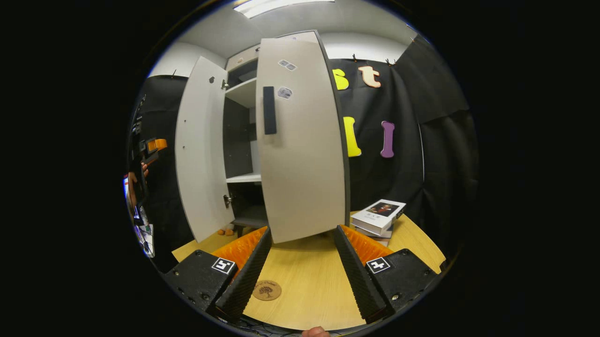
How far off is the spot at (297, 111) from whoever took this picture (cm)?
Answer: 34.6
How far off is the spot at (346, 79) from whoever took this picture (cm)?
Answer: 89.8
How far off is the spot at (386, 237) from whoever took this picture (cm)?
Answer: 45.2
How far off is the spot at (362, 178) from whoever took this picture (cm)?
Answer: 97.3
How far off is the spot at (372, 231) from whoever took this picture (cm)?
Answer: 47.9
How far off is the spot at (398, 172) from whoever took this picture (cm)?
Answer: 96.3
